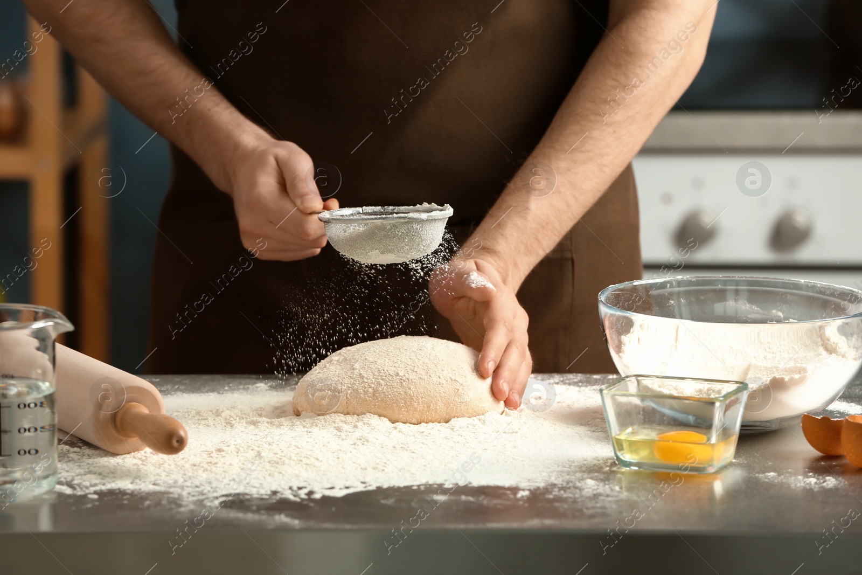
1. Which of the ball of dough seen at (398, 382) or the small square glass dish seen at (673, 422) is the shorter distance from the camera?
the small square glass dish
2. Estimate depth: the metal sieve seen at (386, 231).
about 117.7 cm
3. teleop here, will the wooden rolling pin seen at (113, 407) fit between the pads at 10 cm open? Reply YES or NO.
YES
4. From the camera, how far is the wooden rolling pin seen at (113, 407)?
about 103.2 cm
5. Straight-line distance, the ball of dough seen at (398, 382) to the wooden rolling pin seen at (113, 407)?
about 25.1 cm
